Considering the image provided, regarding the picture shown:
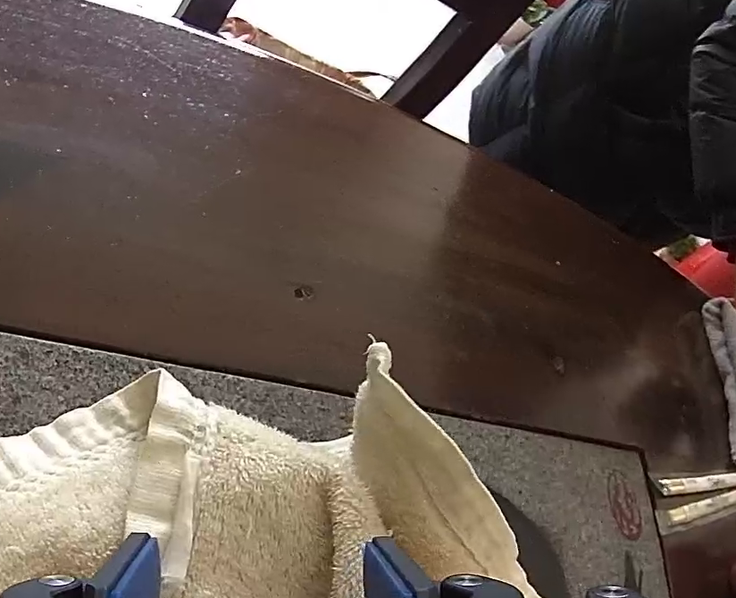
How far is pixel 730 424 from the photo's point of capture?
1.832 feet

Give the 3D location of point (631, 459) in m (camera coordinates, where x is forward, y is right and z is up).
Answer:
(0.412, 0.179, -0.100)

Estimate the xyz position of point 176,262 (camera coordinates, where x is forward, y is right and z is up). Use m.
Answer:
(0.259, -0.076, 0.016)

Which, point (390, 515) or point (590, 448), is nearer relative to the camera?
point (390, 515)

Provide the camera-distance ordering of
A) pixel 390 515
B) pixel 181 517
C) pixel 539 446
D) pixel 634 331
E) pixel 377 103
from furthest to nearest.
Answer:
1. pixel 634 331
2. pixel 377 103
3. pixel 539 446
4. pixel 390 515
5. pixel 181 517

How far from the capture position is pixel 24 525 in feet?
0.49

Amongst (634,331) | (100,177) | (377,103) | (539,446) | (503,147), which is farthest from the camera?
(503,147)

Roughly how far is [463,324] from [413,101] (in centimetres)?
66.8

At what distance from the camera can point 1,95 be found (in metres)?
0.25

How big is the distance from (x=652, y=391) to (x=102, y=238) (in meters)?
0.41

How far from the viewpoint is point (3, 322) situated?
0.658 feet

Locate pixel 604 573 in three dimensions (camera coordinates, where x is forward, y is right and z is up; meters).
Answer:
(0.338, 0.138, -0.148)

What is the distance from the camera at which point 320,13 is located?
207.5cm

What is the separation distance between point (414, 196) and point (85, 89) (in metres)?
0.19

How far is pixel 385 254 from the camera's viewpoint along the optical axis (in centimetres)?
34.3

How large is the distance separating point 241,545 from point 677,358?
472 mm

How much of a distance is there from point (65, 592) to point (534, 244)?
410 millimetres

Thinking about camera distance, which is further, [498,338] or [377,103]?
[377,103]

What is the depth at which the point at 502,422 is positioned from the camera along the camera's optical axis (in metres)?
0.34

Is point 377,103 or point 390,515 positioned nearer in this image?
point 390,515

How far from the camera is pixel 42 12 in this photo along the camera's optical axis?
0.933 ft

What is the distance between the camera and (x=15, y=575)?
5.44 inches

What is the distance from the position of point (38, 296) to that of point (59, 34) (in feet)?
0.50
